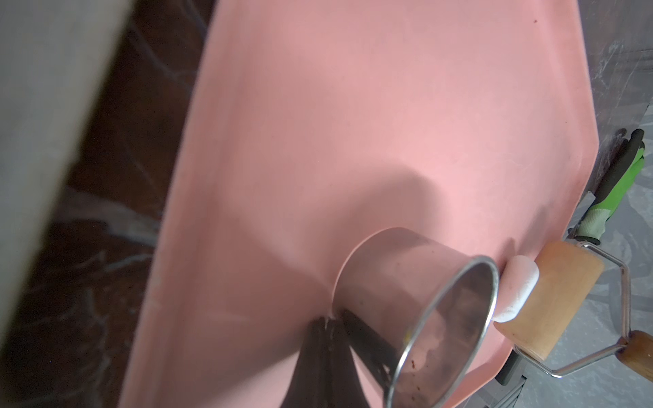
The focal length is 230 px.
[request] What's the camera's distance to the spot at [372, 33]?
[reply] ~2.8 inches
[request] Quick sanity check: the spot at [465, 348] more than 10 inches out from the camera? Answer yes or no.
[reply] no
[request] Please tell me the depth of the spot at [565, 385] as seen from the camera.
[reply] ~20.7 inches
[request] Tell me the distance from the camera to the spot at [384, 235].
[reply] ~3.8 inches
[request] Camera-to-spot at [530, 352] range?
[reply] ~7.7 inches
